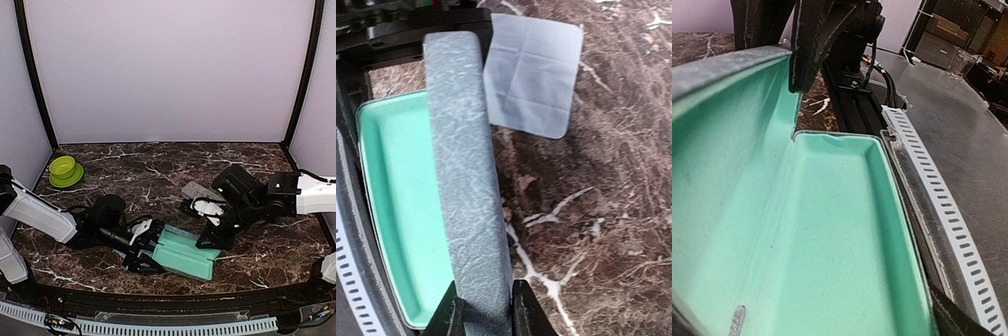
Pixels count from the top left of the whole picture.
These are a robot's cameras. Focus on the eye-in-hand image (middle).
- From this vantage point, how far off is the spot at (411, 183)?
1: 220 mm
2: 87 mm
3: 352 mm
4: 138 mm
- 4: 138 mm
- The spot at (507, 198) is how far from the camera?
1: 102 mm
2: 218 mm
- 2: 218 mm
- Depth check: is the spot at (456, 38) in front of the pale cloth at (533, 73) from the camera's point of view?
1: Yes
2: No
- 1: Yes
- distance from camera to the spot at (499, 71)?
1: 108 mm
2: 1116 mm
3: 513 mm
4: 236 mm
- 4: 236 mm
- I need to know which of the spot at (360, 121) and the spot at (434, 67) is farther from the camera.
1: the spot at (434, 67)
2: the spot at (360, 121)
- 2: the spot at (360, 121)
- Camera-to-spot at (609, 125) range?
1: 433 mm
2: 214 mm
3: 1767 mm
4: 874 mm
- 2: 214 mm
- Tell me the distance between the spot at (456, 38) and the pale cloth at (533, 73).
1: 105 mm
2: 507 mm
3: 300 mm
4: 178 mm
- 4: 178 mm
